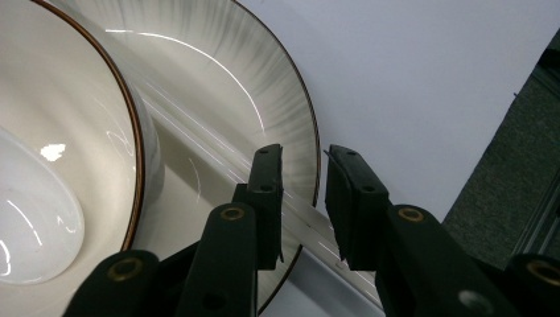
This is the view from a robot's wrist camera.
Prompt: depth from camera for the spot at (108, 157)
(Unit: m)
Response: Its depth is about 0.124 meters.

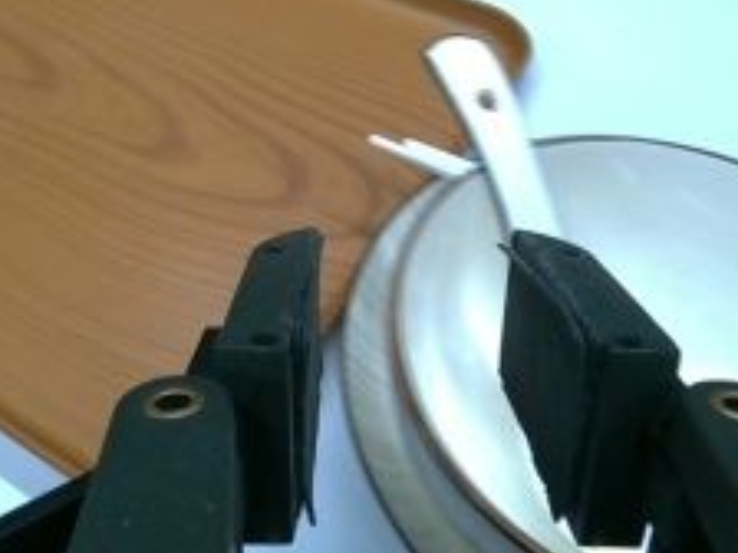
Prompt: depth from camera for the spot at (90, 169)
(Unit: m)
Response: Its depth is about 0.265 meters.

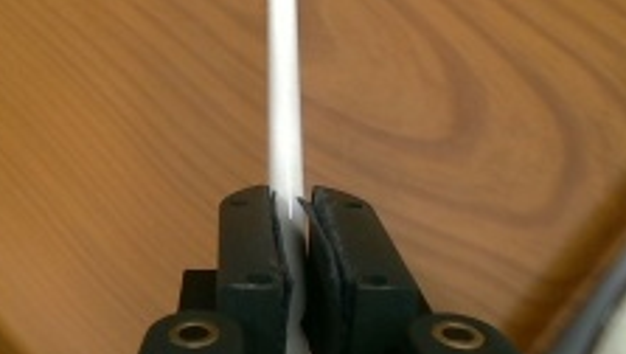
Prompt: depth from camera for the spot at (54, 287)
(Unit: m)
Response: Its depth is about 0.143 meters.

